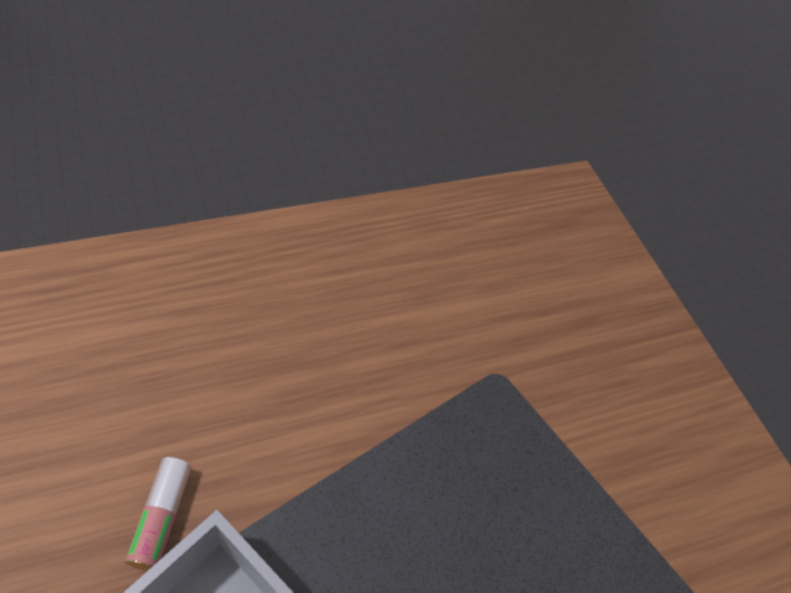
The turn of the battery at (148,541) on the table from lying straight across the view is 82°.
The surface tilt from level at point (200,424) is 0°.
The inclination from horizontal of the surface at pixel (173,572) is 90°.
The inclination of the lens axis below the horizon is 54°.
